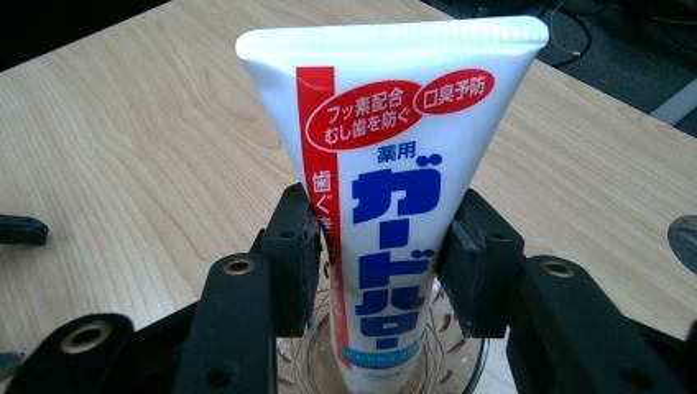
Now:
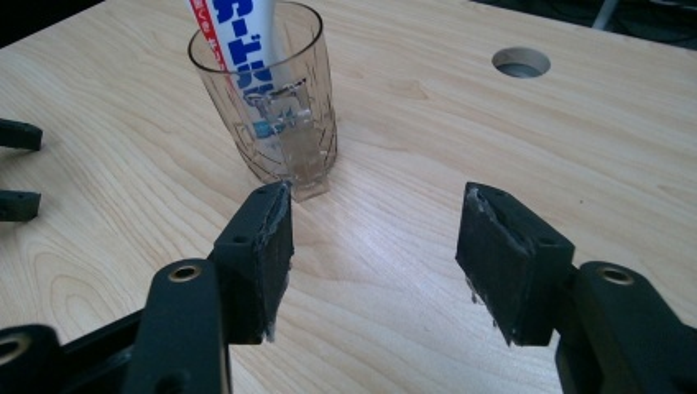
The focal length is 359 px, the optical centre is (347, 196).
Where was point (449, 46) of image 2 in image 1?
[601, 191]
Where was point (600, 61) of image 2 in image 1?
out of view
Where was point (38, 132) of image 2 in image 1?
[43, 230]
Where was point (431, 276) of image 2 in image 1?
out of view
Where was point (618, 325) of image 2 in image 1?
on the gripper
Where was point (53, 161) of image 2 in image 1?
[55, 269]
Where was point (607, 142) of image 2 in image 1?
out of view
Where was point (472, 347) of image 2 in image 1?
out of view
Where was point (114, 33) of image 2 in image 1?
[160, 61]
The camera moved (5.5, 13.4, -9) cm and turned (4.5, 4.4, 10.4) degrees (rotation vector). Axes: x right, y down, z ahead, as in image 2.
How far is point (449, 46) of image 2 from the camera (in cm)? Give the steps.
Match in image 1: (601, 191)
Lens distortion: small
With the camera's turn undone = (601, 191) rotated by (-4.5, -4.4, -10.4) degrees = (559, 178)
Disparity in y = 178 - 46 = 132 px
Pixels from centre = 178 - 196 = -18 px
Depth = (focal length * move down - pixels from centre * move ahead) / disparity = (359 * 13.4 - (-18) * (-9)) / 132 = (4810.6 - 162) / 132 = 4648.6 / 132 = 35.2 cm
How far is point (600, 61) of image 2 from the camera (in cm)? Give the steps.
Match in image 1: out of view, so can't triangulate
Depth by eye: about 31.4 cm
